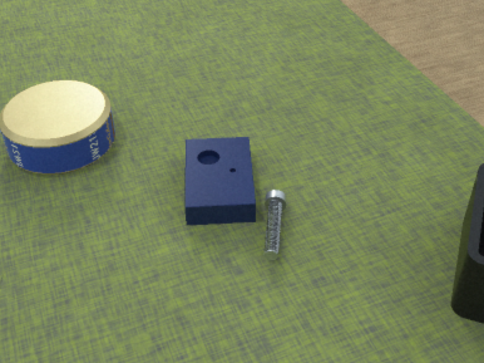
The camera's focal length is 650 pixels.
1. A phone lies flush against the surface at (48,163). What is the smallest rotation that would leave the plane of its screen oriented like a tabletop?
90°
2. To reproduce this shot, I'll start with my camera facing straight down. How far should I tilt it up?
48°
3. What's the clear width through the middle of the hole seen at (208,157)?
17 millimeters
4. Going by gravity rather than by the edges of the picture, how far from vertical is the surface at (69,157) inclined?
0°
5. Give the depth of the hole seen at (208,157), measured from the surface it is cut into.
6 millimeters
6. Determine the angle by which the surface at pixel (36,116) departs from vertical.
90°
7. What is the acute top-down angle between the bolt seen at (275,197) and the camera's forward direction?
6°
